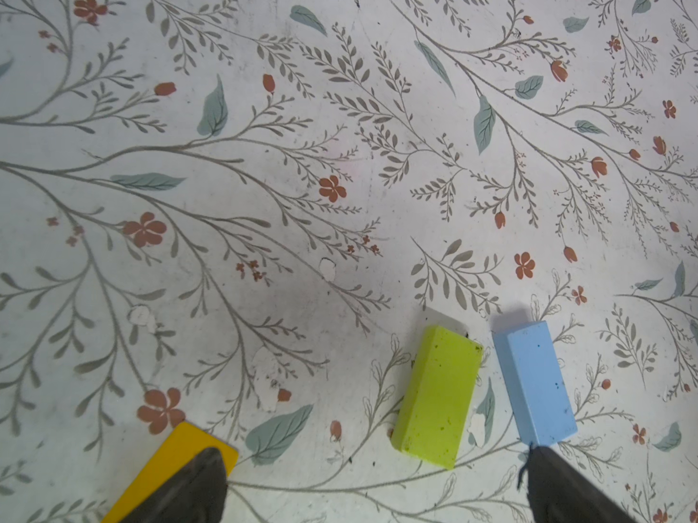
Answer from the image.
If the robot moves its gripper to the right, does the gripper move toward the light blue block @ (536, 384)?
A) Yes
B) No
A
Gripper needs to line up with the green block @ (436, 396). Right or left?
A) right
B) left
A
